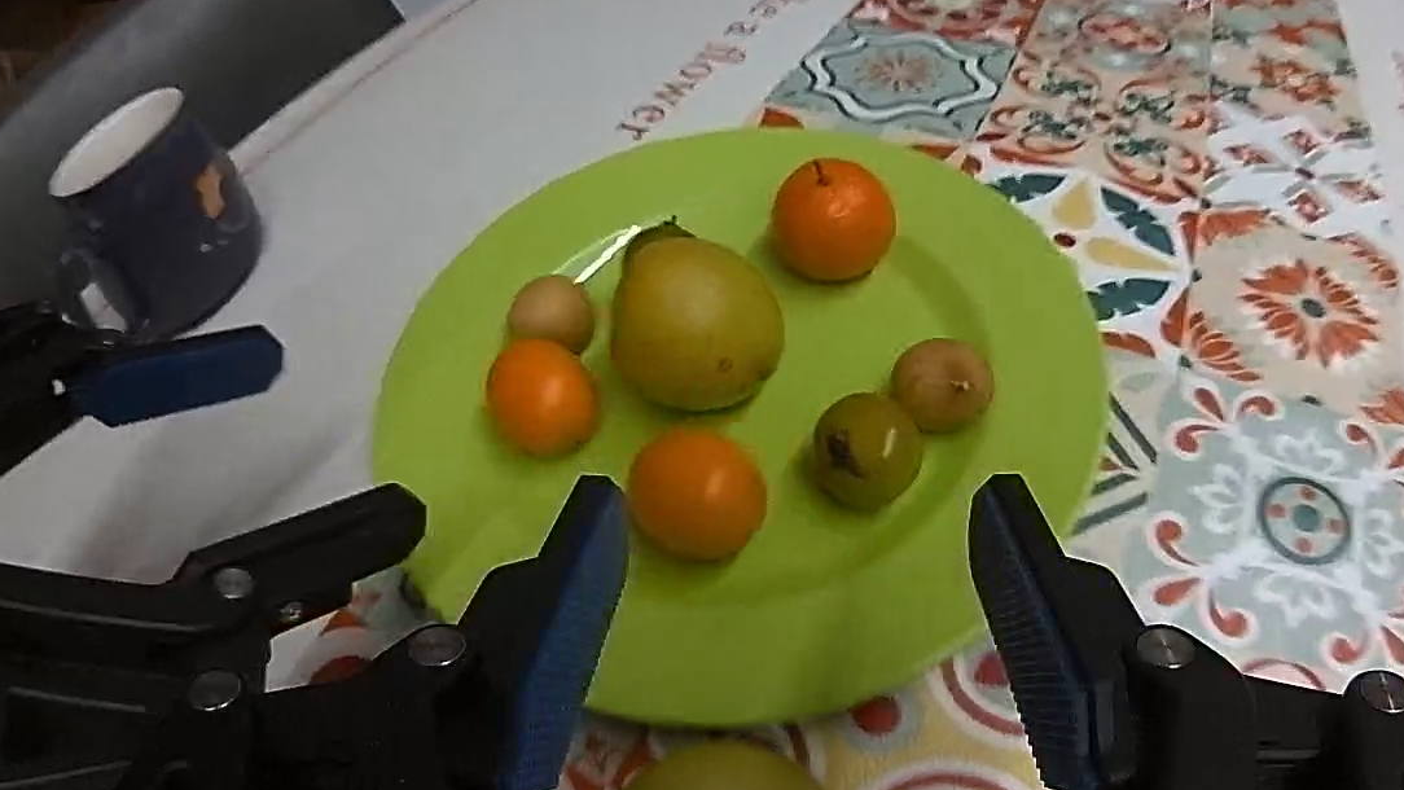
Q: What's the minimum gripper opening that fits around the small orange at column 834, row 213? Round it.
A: Maybe 4 cm.
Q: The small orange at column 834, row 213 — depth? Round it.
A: Maybe 25 cm.
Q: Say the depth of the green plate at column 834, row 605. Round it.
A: The green plate at column 834, row 605 sits about 18 cm away.
